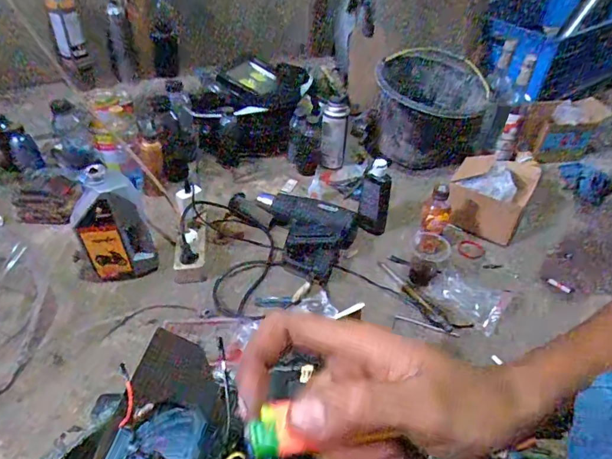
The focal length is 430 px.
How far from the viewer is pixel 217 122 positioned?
42.22 inches

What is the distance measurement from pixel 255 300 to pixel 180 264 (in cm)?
15.4

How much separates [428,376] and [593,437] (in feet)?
0.452

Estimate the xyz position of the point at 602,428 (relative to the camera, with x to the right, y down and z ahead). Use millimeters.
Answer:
(176, 118, 258)

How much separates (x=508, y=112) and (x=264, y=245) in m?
0.657

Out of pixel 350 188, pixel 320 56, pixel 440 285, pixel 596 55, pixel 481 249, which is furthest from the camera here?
pixel 320 56

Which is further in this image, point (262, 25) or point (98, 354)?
point (262, 25)

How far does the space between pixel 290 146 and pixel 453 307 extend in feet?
1.850

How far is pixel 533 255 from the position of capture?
0.897 metres

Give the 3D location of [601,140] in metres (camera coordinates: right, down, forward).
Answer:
(0.798, -0.240, 1.174)

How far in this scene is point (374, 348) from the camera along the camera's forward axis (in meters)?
0.217

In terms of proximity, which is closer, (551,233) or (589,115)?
(551,233)

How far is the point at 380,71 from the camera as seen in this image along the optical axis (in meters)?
1.075

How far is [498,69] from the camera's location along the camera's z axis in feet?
3.432

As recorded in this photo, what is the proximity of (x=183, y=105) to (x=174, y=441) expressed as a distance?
975 mm

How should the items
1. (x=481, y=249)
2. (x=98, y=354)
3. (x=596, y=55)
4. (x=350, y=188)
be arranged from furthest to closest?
1. (x=596, y=55)
2. (x=350, y=188)
3. (x=481, y=249)
4. (x=98, y=354)

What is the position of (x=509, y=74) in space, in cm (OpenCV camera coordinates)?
(50.5, -38.6, 108.0)

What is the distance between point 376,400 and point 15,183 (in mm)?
1133

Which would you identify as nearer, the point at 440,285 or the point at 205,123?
the point at 440,285

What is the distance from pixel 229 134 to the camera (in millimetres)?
1087

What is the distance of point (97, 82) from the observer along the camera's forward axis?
3.773 ft

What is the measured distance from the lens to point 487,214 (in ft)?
2.825

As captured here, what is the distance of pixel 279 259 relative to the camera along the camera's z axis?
2.835 ft
